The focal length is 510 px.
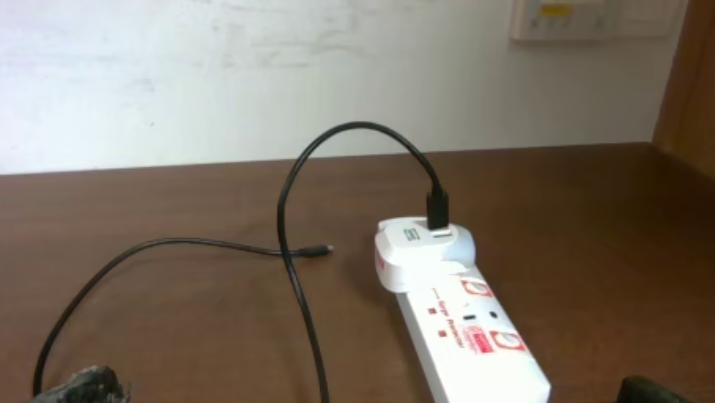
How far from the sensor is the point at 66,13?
51.6 centimetres

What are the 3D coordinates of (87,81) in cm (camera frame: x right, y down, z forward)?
(-28.6, -12.7, 54.9)

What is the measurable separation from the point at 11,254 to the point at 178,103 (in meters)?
0.227

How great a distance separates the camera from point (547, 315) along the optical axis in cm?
37.8

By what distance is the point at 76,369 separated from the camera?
12.90 inches

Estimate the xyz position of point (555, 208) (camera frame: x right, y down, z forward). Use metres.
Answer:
(0.208, 0.008, 0.531)

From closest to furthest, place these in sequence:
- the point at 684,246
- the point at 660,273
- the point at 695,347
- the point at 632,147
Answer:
1. the point at 695,347
2. the point at 660,273
3. the point at 684,246
4. the point at 632,147

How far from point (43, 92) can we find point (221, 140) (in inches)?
7.34

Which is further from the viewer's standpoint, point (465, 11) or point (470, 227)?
point (465, 11)

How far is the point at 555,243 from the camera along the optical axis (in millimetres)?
470

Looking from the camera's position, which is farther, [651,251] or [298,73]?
[298,73]

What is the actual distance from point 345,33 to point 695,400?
467mm

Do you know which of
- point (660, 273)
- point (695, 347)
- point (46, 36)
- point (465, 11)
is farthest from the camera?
point (465, 11)

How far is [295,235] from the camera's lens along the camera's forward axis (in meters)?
0.477

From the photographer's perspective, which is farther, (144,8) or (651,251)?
(144,8)

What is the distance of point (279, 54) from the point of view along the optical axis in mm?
572

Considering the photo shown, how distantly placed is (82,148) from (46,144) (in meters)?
0.036

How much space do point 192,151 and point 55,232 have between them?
0.585 ft

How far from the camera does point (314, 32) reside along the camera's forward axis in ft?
1.864

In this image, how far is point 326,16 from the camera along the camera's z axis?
56.3 centimetres

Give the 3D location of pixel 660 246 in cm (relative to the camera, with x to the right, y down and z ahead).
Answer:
(28.4, 4.2, 46.8)

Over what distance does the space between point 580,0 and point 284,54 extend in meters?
0.353

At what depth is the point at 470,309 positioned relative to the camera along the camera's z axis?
13.39 inches
